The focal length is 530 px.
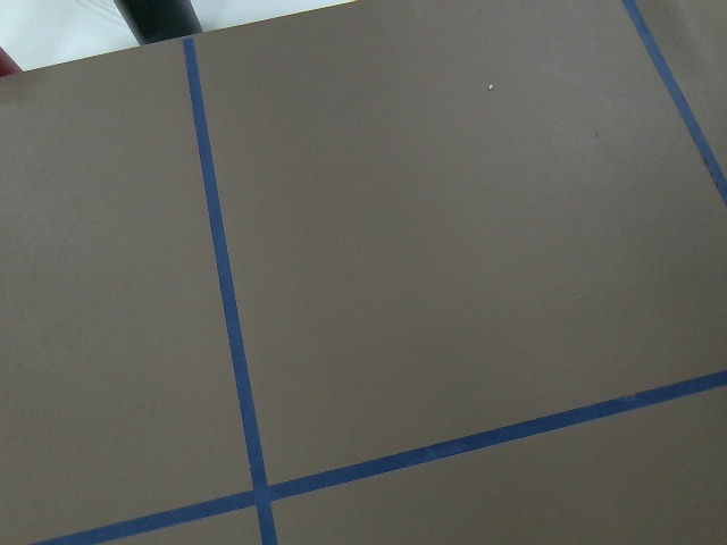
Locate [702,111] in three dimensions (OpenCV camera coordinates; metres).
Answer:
(0.283, -0.137, 0.440)

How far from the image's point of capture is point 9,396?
37.7 centimetres

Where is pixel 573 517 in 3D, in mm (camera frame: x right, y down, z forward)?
(136, 157, 343)

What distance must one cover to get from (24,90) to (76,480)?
0.334 m

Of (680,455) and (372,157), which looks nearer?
(680,455)

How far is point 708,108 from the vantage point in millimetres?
441

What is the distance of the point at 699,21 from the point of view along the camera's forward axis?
469 mm

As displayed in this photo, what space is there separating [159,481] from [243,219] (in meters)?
0.198

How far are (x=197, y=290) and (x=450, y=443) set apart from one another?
0.216 metres

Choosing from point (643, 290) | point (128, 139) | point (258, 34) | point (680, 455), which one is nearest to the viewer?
point (680, 455)

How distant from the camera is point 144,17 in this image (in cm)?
49.2

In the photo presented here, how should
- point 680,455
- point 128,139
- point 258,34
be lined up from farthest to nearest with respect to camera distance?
point 258,34 > point 128,139 > point 680,455

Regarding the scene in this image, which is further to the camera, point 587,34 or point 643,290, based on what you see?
point 587,34

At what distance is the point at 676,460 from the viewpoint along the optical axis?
1.163 feet

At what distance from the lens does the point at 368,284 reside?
0.399 m

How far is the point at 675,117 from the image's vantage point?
1.440 ft

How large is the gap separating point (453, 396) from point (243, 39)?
1.169 ft

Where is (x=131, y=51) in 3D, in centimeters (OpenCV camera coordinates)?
(-20.8, -20.0, 47.1)

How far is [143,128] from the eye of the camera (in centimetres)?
44.5

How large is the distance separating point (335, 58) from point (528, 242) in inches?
9.11

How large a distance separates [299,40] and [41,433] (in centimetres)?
37.6

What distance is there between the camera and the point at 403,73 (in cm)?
45.8
